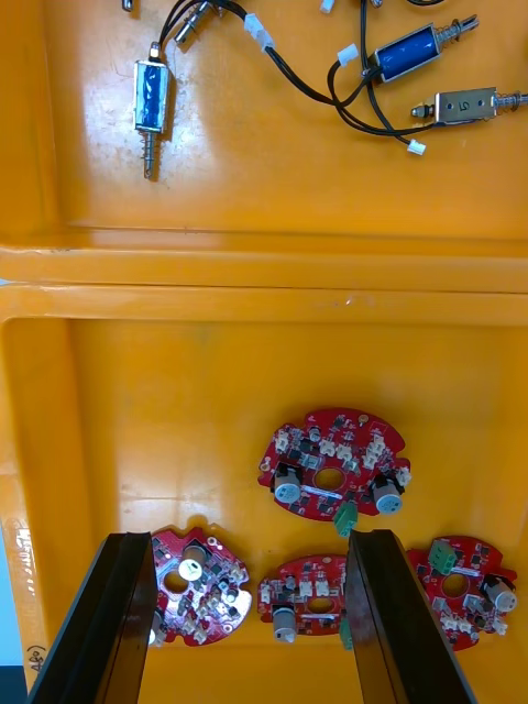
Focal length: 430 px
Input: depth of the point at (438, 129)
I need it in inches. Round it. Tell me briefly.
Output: About 9 in from the camera.
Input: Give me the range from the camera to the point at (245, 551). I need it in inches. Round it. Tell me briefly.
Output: I'd say 12 in.
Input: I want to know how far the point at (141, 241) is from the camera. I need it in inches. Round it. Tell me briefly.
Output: Close to 8 in.
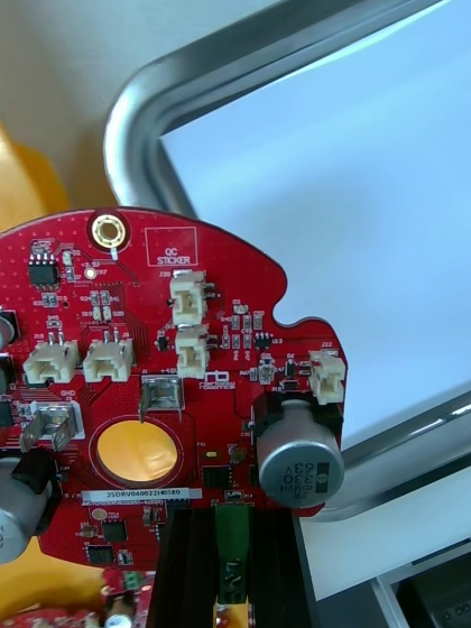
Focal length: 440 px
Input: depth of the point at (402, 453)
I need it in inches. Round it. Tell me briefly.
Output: About 11 in from the camera.
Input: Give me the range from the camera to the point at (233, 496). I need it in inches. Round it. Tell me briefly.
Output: I'd say 4 in.
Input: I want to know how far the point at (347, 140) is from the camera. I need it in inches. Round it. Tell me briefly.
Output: Close to 8 in.
